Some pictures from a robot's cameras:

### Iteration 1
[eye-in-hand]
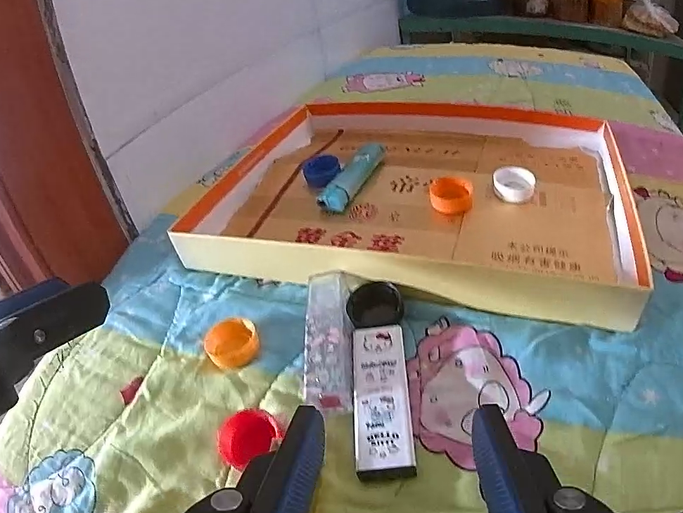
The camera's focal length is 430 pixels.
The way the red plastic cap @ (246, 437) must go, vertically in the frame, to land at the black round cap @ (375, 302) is up.
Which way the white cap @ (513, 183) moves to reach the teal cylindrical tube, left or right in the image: left.
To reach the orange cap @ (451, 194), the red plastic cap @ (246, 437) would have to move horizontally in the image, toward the right.
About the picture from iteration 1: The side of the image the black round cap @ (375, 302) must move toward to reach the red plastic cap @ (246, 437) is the left.
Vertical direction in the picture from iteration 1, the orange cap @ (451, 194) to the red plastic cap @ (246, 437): down.

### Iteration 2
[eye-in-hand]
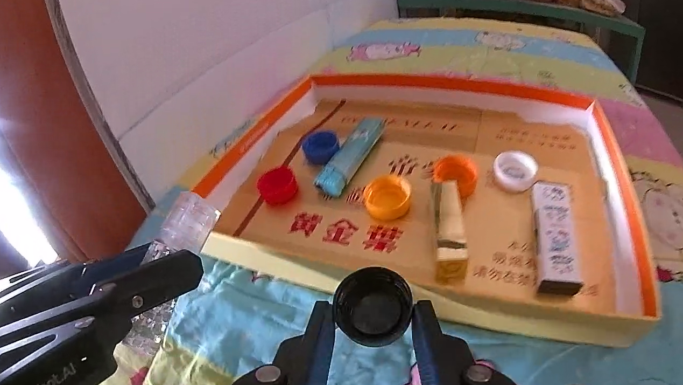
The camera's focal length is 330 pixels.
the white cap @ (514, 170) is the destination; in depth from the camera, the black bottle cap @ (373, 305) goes farther
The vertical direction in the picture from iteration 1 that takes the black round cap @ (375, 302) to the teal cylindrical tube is up.
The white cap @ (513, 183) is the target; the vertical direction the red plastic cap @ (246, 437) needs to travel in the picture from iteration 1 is up.
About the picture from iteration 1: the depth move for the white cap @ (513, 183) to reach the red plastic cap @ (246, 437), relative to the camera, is closer
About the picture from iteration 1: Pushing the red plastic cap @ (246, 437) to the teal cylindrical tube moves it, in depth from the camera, farther
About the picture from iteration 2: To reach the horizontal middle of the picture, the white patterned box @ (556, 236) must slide left.
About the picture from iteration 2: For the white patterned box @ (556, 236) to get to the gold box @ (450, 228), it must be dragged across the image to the left.
